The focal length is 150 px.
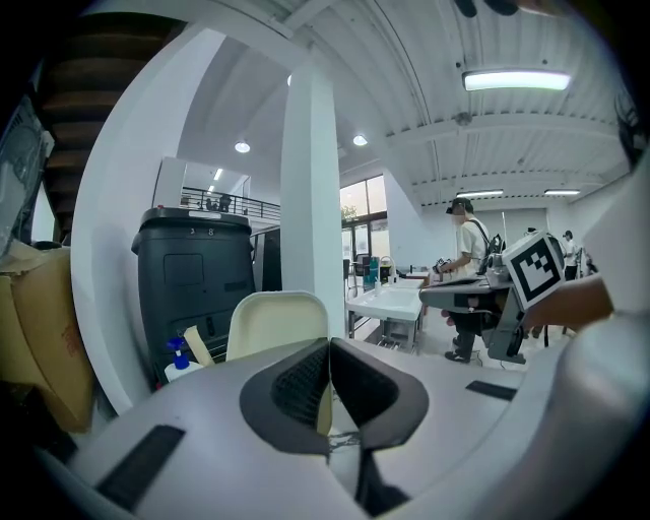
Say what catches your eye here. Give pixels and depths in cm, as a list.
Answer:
- cream soap dish (273,323): 11.8 cm

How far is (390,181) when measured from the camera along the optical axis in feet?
16.166

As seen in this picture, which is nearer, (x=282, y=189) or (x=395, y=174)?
(x=282, y=189)

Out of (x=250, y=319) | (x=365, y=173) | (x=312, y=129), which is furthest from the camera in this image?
(x=365, y=173)

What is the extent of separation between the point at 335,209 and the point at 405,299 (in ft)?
2.825

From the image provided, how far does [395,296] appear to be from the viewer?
1.226 metres

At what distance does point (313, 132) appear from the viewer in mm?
609

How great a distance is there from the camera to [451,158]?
207.9 centimetres

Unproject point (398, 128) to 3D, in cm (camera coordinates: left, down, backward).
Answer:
(-100.3, -186.6, -163.6)

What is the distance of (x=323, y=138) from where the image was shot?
0.663 meters

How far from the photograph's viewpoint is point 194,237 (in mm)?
515

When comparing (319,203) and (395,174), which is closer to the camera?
(319,203)

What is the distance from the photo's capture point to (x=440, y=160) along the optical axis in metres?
2.223

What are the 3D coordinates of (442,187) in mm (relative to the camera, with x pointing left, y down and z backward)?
(-2739, -1761, -2939)

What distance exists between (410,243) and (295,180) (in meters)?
5.025

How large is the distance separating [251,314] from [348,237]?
591.1cm

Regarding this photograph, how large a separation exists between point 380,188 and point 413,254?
2702mm

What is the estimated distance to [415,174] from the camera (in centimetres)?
284.5
